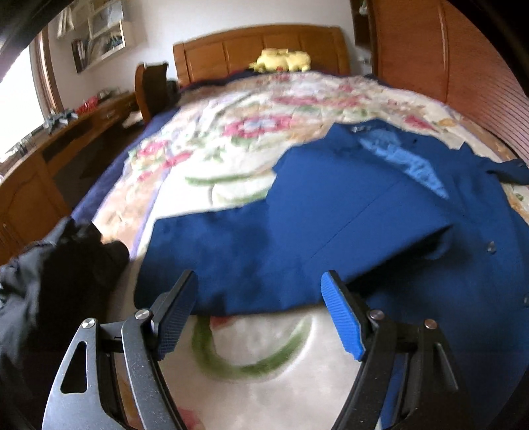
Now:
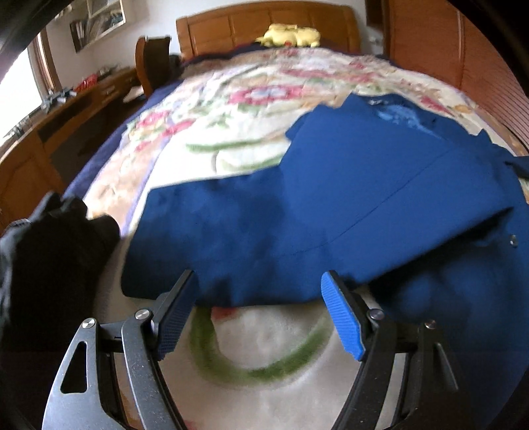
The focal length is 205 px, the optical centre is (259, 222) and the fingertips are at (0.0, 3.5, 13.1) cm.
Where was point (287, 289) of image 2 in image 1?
[270, 301]
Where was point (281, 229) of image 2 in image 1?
[265, 253]
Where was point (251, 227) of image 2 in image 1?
[241, 252]
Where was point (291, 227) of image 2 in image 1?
[274, 251]
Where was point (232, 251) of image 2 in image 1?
[226, 271]
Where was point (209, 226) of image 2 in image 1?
[207, 252]
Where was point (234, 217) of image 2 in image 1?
[228, 244]
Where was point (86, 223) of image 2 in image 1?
[101, 247]
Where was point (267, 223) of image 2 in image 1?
[254, 249]
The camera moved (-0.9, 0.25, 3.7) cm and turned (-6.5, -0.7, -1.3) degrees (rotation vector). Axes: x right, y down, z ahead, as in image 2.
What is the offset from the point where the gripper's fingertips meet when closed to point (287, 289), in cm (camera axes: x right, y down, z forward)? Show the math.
In image 1: (270, 301)
Lens distortion: too large to triangulate
Depth by eye ≈ 12.9 cm
Right of the camera ≈ 1.9 cm
Down from the camera ≈ 4.4 cm
Offset = (right, down, depth) − fingertips = (1.9, 4.4, 12.9) − (0.0, 3.5, 13.1) = (1.9, 0.9, -0.2) cm
Between the fingers? yes
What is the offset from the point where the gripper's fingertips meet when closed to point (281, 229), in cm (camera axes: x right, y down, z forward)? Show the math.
In image 1: (265, 253)
Lens distortion: small
With the camera's turn undone = (265, 253) rotated by (6.5, 0.7, 1.3) degrees = (267, 230)
Disparity in x = 267 − 281 = -14 px
Pixels from centre = 267 − 259 = 8 px
Depth = (focal length × move right − pixels from centre × move ahead) ÷ disparity = (205 × (-0.9) − 8 × 3.7) ÷ (-14) = (-184.5 − 29.6) ÷ (-14) = -214.1 ÷ (-14) = 15.3 cm
Right of the camera = (x − centre x) × depth ÷ focal length = (281 − 259) × 15.3 ÷ 205 = 1.6 cm
Down from the camera = (y − centre y) × depth ÷ focal length = (229 − 222) × 15.3 ÷ 205 = 0.5 cm
Offset = (right, down, depth) − fingertips = (1.6, 0.5, 15.3) − (0.0, 3.5, 13.1) = (1.6, -3.0, 2.2) cm
Between the fingers? no
